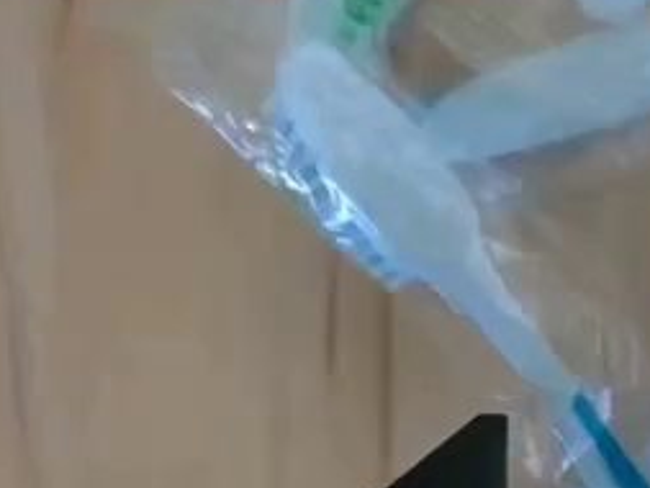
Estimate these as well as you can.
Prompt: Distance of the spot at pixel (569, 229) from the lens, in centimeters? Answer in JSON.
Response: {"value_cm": 12.1}

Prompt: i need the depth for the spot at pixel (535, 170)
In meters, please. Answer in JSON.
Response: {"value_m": 0.120}

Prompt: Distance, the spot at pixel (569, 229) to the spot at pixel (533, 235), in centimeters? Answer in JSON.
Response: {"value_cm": 0.5}

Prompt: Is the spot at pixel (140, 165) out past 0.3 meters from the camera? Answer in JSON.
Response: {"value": false}

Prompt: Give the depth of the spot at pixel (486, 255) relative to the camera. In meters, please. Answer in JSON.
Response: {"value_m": 0.123}

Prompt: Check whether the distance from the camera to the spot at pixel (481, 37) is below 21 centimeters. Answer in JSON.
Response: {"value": true}

